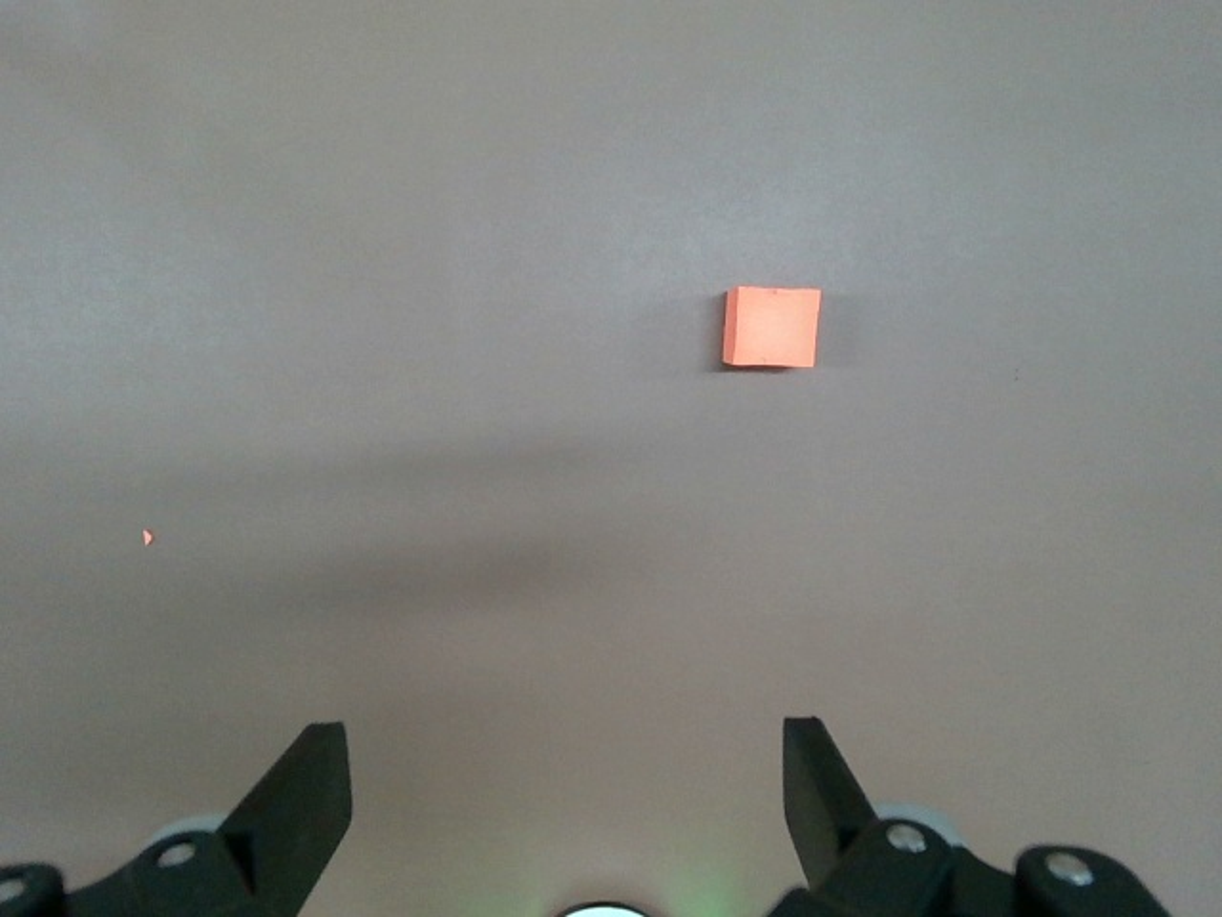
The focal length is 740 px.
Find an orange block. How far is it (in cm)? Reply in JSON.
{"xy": [770, 323], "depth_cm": 57.0}
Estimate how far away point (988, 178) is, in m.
0.588
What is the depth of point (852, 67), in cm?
57.4
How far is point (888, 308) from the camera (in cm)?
60.9
